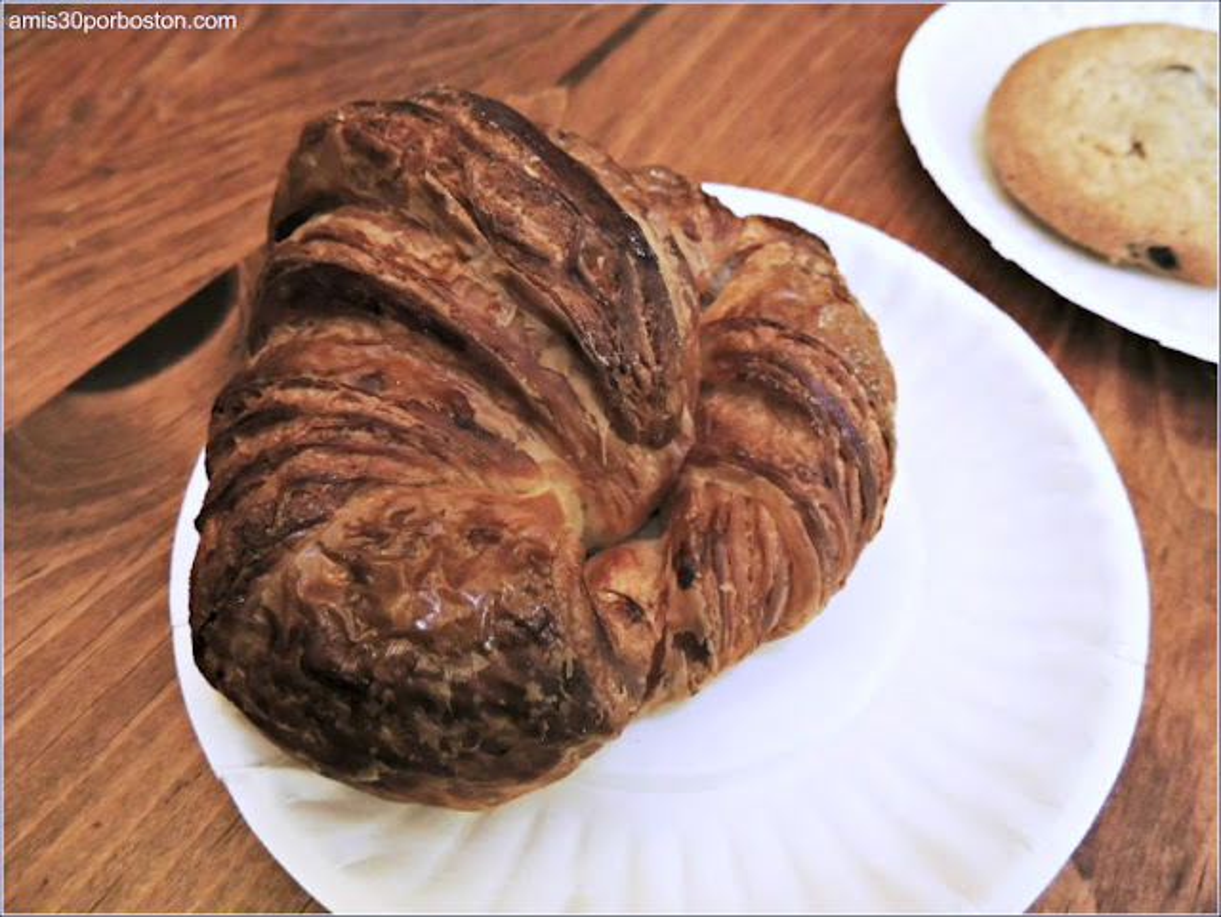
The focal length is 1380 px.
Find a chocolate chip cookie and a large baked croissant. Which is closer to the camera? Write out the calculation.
Chocolate chip cookie: at (1117, 143), depth ~ 33.7 cm
Large baked croissant: at (517, 448), depth ~ 22.6 cm
Compare the depths: 22.6 < 33.7
Answer: large baked croissant
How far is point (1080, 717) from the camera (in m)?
0.248
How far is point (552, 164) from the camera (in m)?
0.229
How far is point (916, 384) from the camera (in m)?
0.301
